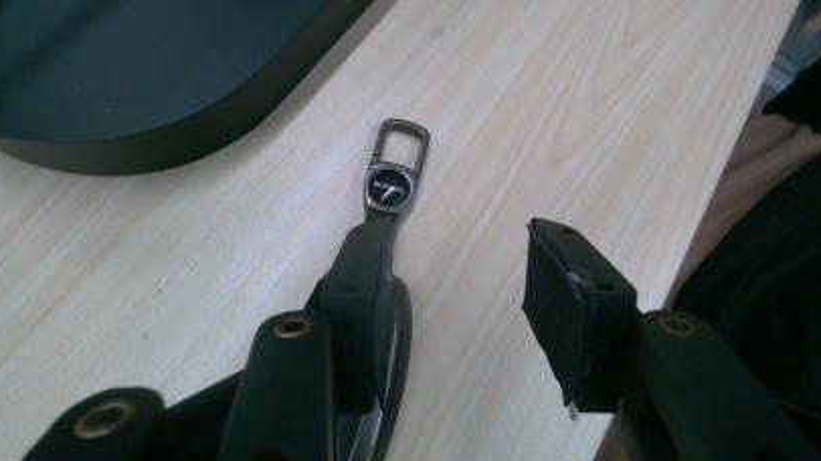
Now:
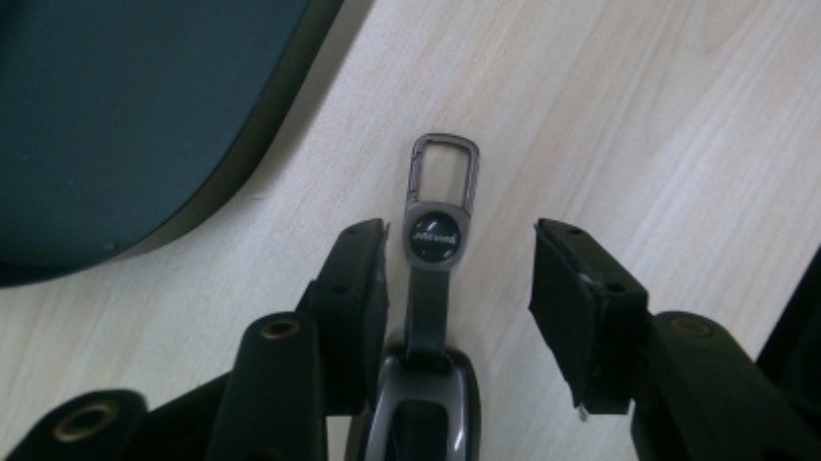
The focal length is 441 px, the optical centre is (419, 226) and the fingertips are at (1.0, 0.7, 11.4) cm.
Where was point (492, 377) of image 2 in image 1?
[426, 321]
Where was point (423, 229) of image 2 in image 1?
[381, 180]
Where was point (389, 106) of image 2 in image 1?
[367, 99]
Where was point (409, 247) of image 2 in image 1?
[367, 192]
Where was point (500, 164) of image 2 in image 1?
[445, 152]
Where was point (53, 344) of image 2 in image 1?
[38, 237]
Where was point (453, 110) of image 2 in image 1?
[414, 110]
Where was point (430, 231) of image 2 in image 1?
[386, 182]
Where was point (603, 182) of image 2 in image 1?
[522, 178]
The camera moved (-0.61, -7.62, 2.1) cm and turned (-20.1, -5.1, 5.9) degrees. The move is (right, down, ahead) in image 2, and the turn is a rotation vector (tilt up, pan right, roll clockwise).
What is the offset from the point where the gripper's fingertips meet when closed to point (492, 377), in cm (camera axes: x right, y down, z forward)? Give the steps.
In image 1: (426, 321)
Lens distortion: small
Without the rotation = (426, 321) rotated by (20.1, 5.1, -5.9) degrees = (467, 161)
Disparity in y = 161 - 377 = -216 px
Pixels from centre = 161 - 226 = -65 px
Depth = (focal length * move down - pixels from centre * move ahead) / disparity = (441 * (-7.62) - (-65) * 2.1) / (-216) = (-3360.42 - (-136.5)) / (-216) = -3223.92 / (-216) = 14.9 cm
Right of the camera = (x - centre x) * depth / focal length = (492 - 419) * 14.9 / 441 = 2.5 cm
Down from the camera = (y - centre y) * depth / focal length = (377 - 226) * 14.9 / 441 = 5.1 cm
From the fingertips = (right, down, depth) - fingertips = (2.5, 5.1, 14.9) - (1.0, 0.7, 11.4) = (1.5, 4.4, 3.5) cm
If I closed now, would that point be between the fingertips? no
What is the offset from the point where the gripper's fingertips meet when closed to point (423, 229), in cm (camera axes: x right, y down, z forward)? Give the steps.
In image 1: (381, 180)
Lens distortion: small
Without the rotation = (381, 180) rotated by (20.1, 5.1, -5.9) degrees = (405, 14)
Disparity in y = 14 - 229 = -215 px
Pixels from centre = 14 - 226 = -212 px
Depth = (focal length * move down - pixels from centre * move ahead) / disparity = (441 * (-7.62) - (-212) * 2.1) / (-215) = (-3360.42 - (-445.2)) / (-215) = -2915.22 / (-215) = 13.6 cm
Right of the camera = (x - centre x) * depth / focal length = (423 - 419) * 13.6 / 441 = 0.1 cm
Down from the camera = (y - centre y) * depth / focal length = (229 - 226) * 13.6 / 441 = 0.1 cm
From the fingertips = (right, down, depth) - fingertips = (0.1, 0.1, 13.6) - (1.0, 0.7, 11.4) = (-0.9, -0.6, 2.2) cm
If I closed now, would that point be between the fingertips? no
